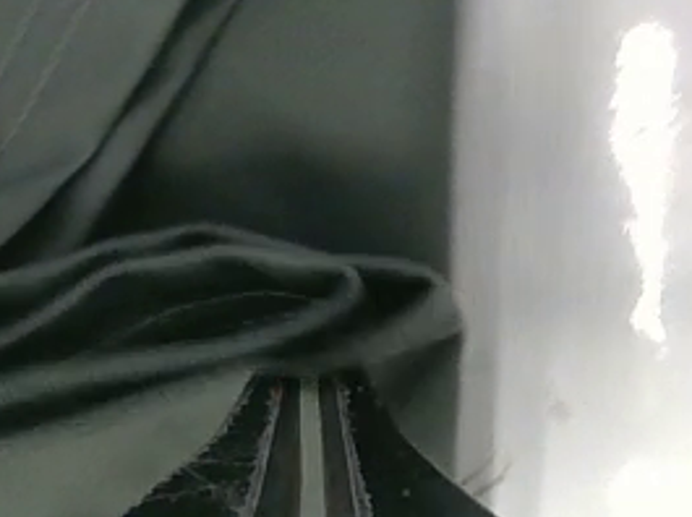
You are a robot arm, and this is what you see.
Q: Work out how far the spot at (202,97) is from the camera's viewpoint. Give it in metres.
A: About 0.146 metres
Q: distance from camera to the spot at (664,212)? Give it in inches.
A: About 5.9 inches
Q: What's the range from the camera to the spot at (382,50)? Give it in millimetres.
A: About 142 millimetres
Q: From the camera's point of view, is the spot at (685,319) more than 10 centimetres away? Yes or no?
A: Yes
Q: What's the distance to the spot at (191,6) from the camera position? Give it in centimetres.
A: About 14.0 centimetres
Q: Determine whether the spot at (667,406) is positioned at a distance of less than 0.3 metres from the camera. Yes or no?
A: Yes
